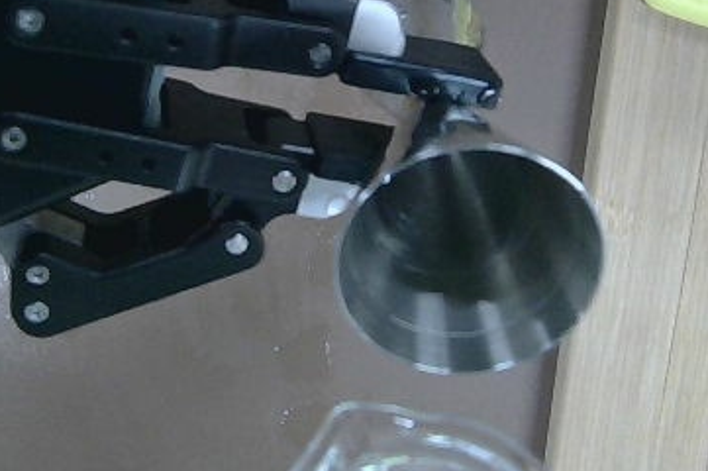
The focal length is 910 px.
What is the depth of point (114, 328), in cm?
40.4
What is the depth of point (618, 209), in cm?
36.8
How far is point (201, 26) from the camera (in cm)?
18.1
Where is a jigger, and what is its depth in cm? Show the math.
Pixel: (471, 258)
Edge pixels: (366, 191), (576, 321)
Size in the image = √((576 − 366)² + (321 − 191)²) = 247 px
Real size ≈ 4.6 cm
Distance = focal length × real size ÷ size in the image = 910 × 4.6 ÷ 247 = 16.9 cm
